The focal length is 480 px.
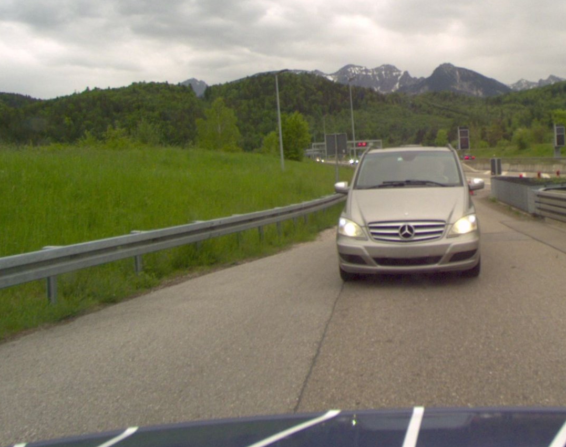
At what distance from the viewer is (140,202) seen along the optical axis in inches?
484

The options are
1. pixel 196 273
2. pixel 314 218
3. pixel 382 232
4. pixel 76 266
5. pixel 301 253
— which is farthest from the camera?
pixel 314 218

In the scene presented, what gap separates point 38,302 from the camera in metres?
6.33

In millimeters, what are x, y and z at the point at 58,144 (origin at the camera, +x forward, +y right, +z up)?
(31860, -11992, 4726)

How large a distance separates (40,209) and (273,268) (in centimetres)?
471

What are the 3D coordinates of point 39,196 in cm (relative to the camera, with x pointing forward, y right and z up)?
(1142, -457, 64)

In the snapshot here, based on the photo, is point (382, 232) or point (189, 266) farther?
point (189, 266)

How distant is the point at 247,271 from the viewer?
27.8 feet

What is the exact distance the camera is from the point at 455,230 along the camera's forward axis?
5.52 meters

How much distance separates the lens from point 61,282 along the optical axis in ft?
20.7

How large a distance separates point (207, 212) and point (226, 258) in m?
4.69

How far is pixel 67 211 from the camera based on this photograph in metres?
11.1

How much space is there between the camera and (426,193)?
6.23 m

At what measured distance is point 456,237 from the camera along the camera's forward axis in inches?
221

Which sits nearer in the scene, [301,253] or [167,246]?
[167,246]

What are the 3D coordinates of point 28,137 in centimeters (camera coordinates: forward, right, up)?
(3853, -1629, 618)

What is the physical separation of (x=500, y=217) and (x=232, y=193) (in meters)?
8.53

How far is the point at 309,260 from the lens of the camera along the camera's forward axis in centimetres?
904

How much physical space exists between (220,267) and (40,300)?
9.75 ft

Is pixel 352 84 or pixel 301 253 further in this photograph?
pixel 352 84

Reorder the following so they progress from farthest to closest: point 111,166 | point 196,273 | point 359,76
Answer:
point 359,76
point 111,166
point 196,273

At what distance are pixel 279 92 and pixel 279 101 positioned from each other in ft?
1.81

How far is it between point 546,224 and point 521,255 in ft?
13.1
